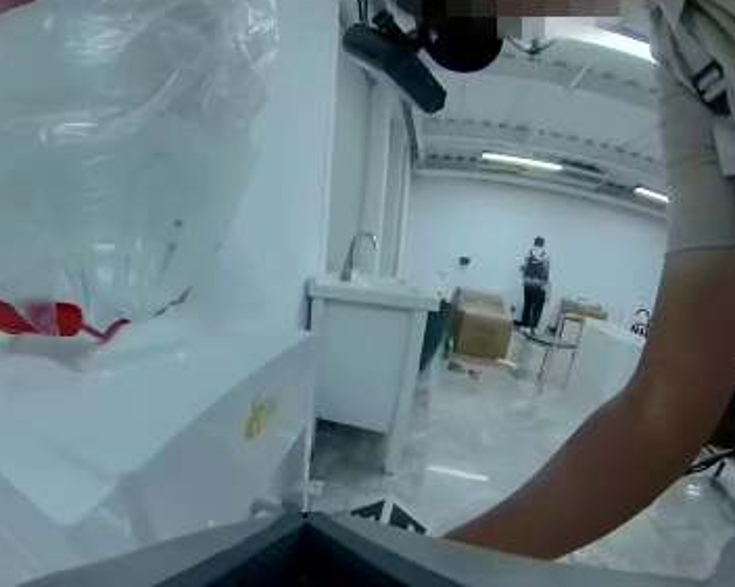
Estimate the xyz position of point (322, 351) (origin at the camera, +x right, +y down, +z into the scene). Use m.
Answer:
(-0.193, 0.255, 1.353)

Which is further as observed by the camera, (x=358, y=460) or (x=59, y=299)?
(x=358, y=460)

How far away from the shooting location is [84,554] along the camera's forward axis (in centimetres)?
5.9

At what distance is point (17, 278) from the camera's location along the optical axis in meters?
0.102

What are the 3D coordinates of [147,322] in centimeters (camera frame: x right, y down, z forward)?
(-17.8, 1.8, 21.6)

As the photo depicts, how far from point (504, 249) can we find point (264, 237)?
192.32 inches

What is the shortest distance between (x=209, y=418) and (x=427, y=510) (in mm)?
1378

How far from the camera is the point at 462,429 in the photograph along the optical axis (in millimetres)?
1910

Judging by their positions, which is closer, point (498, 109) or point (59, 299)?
point (59, 299)

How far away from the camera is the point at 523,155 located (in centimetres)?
479.9

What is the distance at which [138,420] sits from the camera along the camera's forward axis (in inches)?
4.55

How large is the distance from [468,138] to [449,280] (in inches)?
83.64

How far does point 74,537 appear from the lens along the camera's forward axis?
57mm

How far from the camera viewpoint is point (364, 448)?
1.528 metres

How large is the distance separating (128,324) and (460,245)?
5262mm

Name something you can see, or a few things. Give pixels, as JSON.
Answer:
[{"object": "clear water bottle", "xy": [101, 92]}]

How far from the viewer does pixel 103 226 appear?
0.127 m
